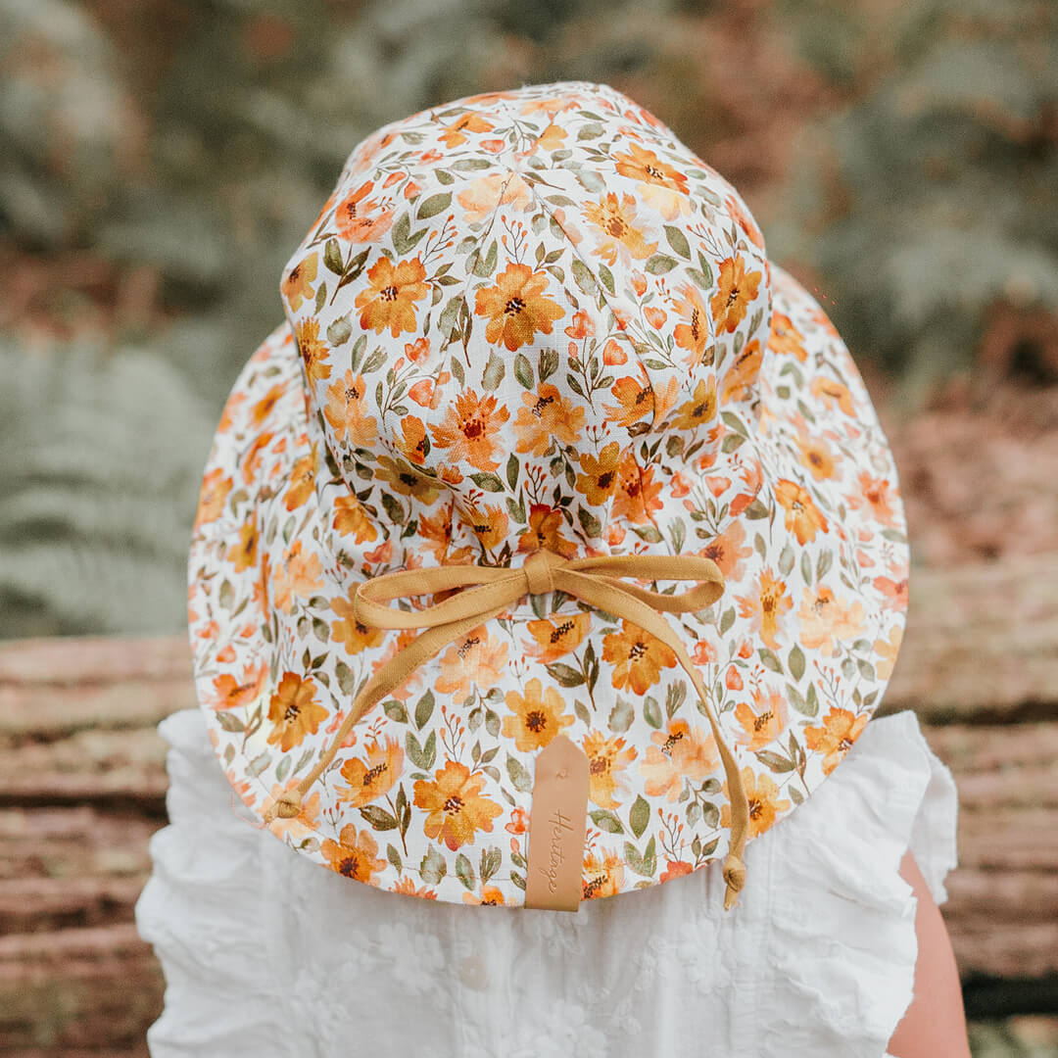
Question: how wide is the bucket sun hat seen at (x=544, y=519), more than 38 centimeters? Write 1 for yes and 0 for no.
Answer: 0

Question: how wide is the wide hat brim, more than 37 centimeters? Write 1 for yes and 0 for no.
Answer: 0

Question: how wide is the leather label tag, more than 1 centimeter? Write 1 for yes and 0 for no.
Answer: 1

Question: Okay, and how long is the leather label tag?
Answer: approximately 6.2 centimeters

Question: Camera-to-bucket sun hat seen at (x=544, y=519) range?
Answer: approximately 58.3 centimeters

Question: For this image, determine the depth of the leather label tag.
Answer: approximately 58.7 centimeters

